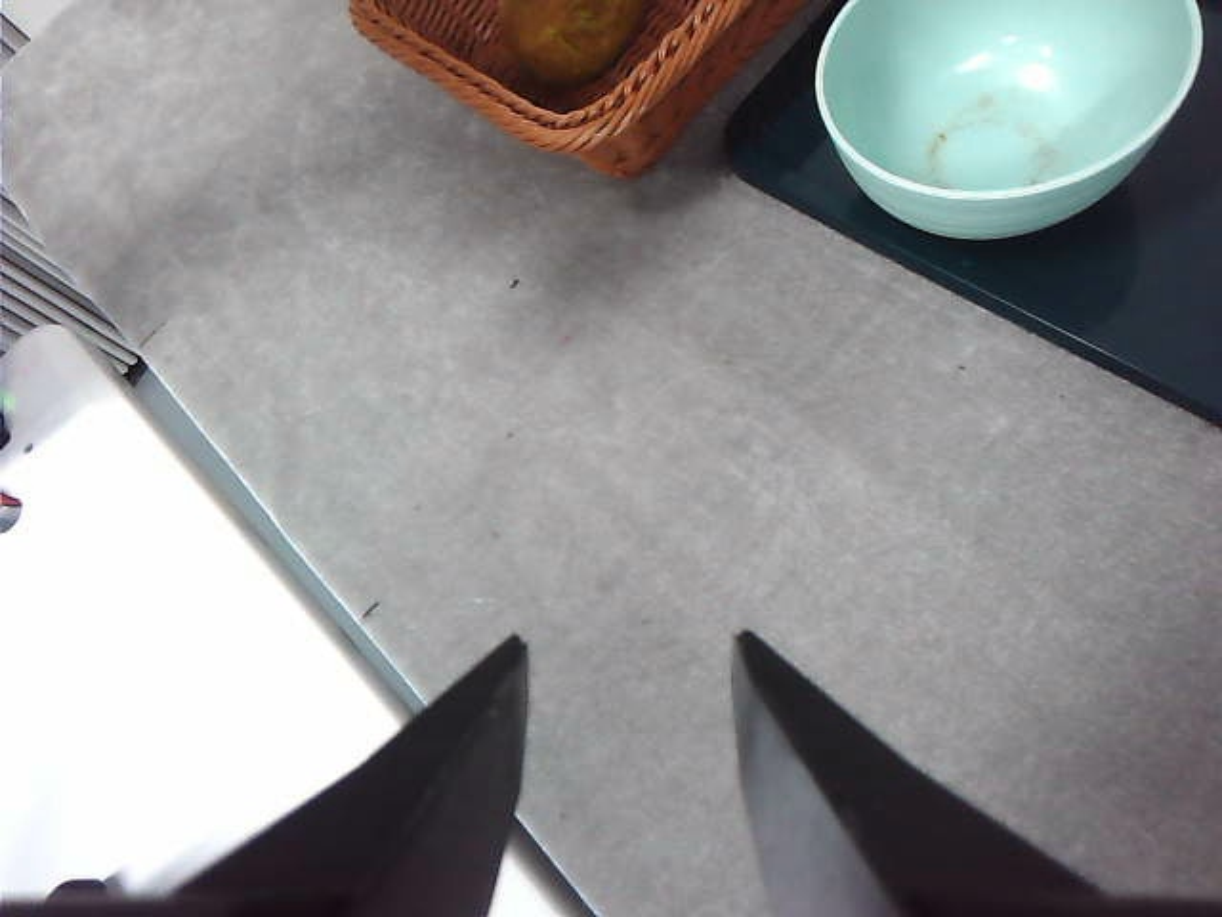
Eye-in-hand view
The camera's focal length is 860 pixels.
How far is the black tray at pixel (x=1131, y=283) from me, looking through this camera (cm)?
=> Approximately 30.4 cm.
